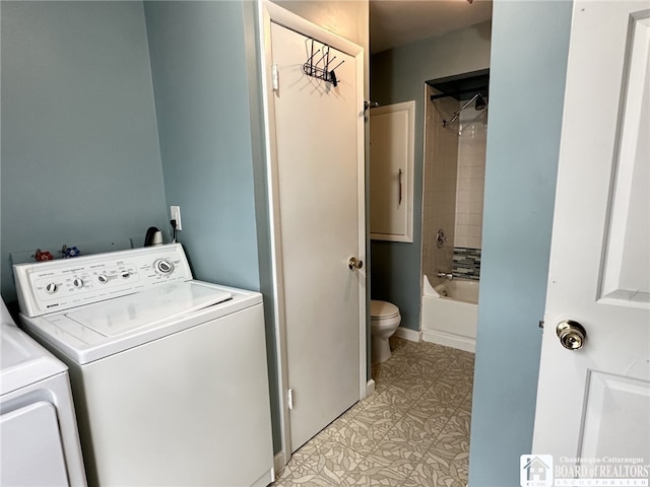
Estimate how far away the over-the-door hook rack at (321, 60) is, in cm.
171.6
